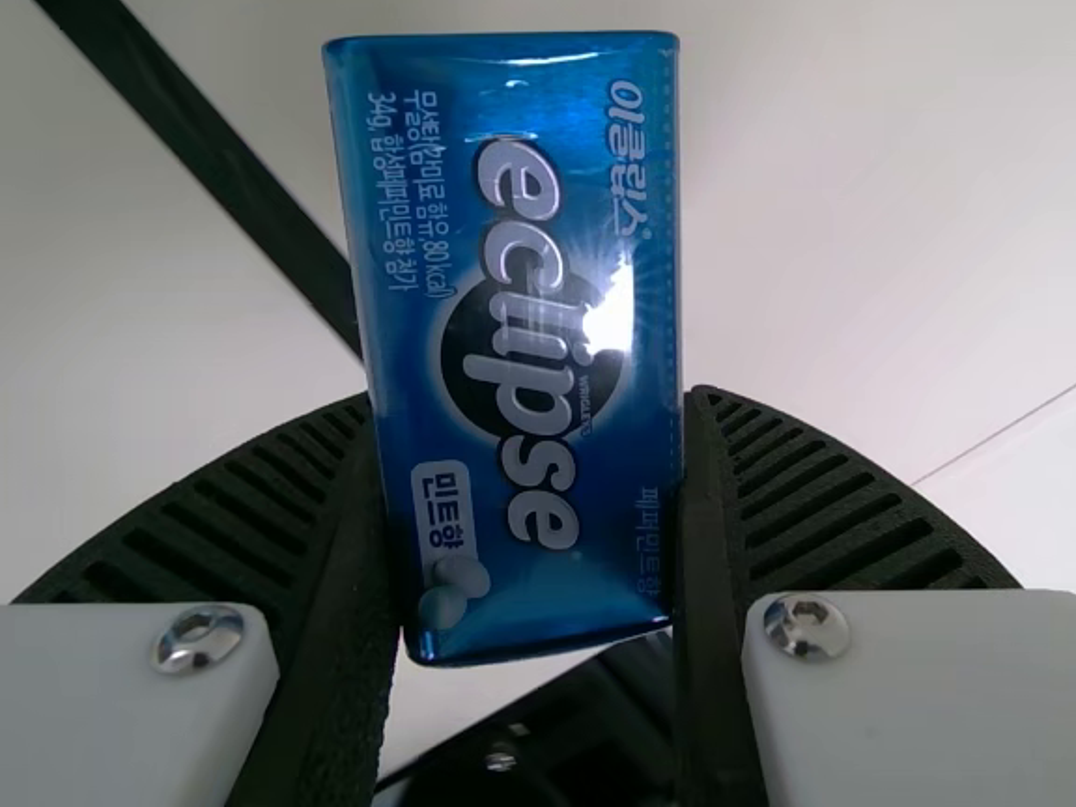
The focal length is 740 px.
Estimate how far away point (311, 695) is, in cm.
6.3
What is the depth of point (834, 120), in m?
0.183
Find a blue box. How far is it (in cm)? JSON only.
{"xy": [509, 161], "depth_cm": 7.8}
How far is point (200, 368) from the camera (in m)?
0.214
